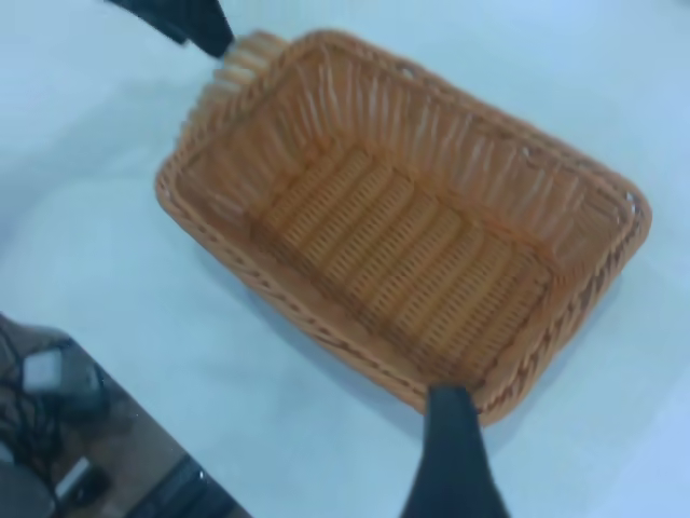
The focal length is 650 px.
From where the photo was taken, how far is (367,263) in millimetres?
494

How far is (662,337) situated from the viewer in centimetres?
45.6

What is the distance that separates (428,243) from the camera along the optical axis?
495 mm

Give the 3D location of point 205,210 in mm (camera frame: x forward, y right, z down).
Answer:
(483, -99, -39)

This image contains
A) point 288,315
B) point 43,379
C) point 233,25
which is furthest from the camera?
point 43,379

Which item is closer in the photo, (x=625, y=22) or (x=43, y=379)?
(x=625, y=22)

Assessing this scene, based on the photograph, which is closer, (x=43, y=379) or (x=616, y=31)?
(x=616, y=31)

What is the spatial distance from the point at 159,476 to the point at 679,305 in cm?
109.1

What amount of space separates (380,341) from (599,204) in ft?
0.563

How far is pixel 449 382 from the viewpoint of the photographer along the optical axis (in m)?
0.444

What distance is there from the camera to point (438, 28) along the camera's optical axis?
0.610 m

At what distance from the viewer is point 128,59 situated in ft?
2.106

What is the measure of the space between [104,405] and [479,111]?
3.802 feet

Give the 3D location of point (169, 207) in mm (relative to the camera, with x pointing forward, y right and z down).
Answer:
(443, -114, -38)

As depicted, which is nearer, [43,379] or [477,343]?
[477,343]

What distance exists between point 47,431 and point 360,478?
112.4cm

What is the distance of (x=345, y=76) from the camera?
0.515 meters

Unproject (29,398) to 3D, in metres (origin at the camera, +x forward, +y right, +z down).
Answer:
(1.352, -0.633, 0.276)

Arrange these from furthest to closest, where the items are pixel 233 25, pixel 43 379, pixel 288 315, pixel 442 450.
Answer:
pixel 43 379, pixel 233 25, pixel 288 315, pixel 442 450

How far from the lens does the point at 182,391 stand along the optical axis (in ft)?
1.575

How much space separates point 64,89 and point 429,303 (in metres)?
0.417

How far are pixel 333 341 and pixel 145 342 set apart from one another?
7.17 inches

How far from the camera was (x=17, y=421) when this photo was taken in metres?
1.371
